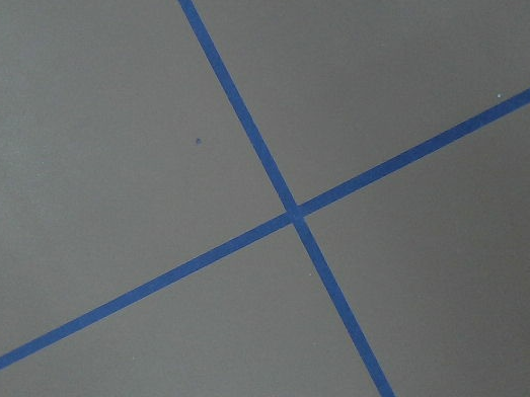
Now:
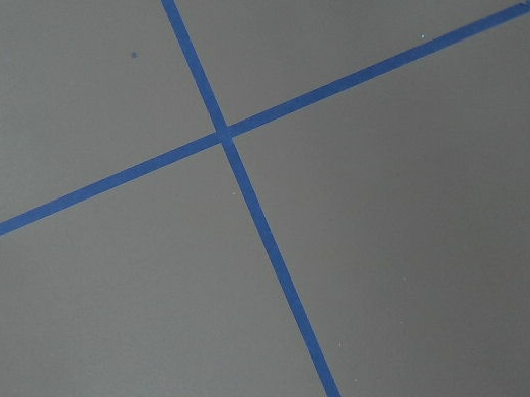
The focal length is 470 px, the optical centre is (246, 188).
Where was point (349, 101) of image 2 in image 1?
[424, 171]
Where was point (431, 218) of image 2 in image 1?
[525, 289]
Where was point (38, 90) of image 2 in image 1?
[108, 183]
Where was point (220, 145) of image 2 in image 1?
[292, 225]
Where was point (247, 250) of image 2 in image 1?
[329, 332]
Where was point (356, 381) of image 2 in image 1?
out of view
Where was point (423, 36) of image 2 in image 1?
[499, 95]
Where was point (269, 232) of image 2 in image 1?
[349, 313]
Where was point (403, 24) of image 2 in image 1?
[477, 84]
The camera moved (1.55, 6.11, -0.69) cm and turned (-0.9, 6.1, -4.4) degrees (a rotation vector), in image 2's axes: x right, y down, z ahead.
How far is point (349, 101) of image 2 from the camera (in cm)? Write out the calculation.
Match in image 1: (424, 171)
Lens distortion: small
Without the rotation = (424, 171) rotated by (0.9, -6.1, 4.4) degrees = (370, 176)
Shift in y = 176 - 101 = 75 px
Pixels from centre = 176 - 188 = -12 px
Depth = (focal length · move down - pixels from centre · move ahead) / shift = (470 · 6.11 - (-12) · (-0.69)) / 75 = (2871.7 - 8.28) / 75 = 2863.42 / 75 = 38.2 cm
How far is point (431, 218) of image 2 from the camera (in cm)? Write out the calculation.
Match in image 1: (525, 289)
Lens distortion: small
Without the rotation = (525, 289) rotated by (0.9, -6.1, 4.4) degrees = (453, 294)
Shift in y = 294 - 218 = 76 px
Pixels from centre = 294 - 188 = 106 px
Depth = (focal length · move down - pixels from centre · move ahead) / shift = (470 · 6.11 - 106 · (-0.69)) / 76 = (2871.7 - (-73.14)) / 76 = 2944.84 / 76 = 38.7 cm
